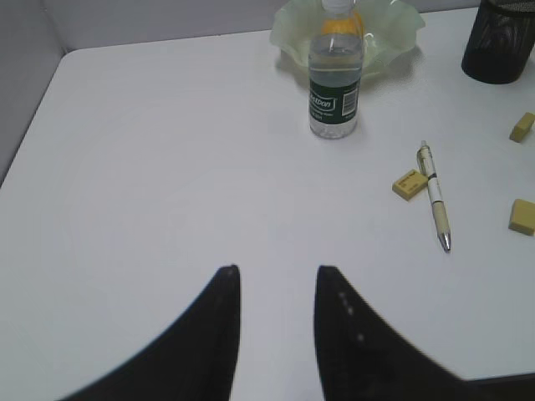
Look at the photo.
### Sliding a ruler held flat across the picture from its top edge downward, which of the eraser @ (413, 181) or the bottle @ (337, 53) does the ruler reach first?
the bottle

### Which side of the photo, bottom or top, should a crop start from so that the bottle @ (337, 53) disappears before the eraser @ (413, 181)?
top

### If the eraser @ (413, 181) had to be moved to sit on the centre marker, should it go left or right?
left

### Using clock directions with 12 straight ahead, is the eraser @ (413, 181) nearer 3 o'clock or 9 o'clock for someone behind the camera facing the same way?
3 o'clock

